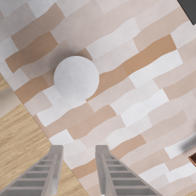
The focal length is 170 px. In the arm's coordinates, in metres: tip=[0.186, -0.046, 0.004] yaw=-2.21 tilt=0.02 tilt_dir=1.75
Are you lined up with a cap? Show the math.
Cap: at (76, 78)
Spot straight below the gripper: (81, 112)
Offset right in the picture ≈ -0.004 m
Offset up in the picture ≈ 0.044 m
Picture right, in the arm's axes = (cos(yaw), sin(yaw)) = (cos(-2.21), sin(-2.21)) = (-0.597, -0.803)
Picture up, in the arm's axes = (-sin(yaw), cos(yaw)) = (0.803, -0.597)
Move = offset right × picture right + offset up × picture up = -0.004 × (-0.597, -0.803) + 0.044 × (0.803, -0.597) = (0.038, -0.023) m
Goal = tip + move = (0.186, -0.046) + (0.038, -0.023) = (0.224, -0.069) m
Length of the move = √(0.038² + (-0.023)²) = 0.044 m
Lined up (within 0.02 m)? 0.044 ≥ 0.02, so no
